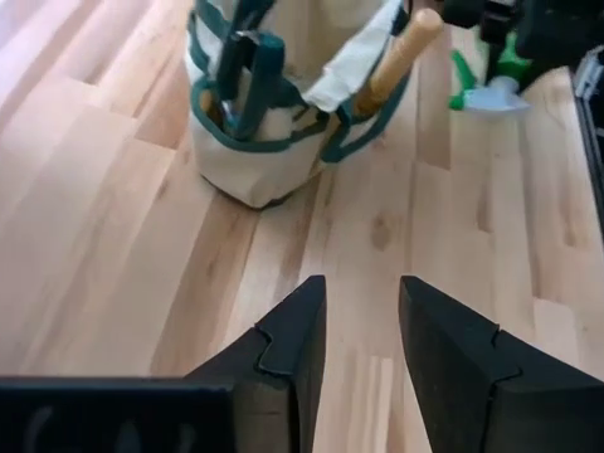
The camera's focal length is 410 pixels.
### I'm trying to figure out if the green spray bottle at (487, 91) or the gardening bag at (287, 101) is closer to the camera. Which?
gardening bag

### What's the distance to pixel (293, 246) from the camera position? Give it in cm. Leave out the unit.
34.9

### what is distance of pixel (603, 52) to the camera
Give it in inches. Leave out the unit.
14.3

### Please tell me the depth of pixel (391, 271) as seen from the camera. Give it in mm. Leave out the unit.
355

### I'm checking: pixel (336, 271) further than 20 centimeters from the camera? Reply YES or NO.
YES

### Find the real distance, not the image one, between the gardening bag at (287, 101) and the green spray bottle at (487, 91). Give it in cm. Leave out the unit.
28.7

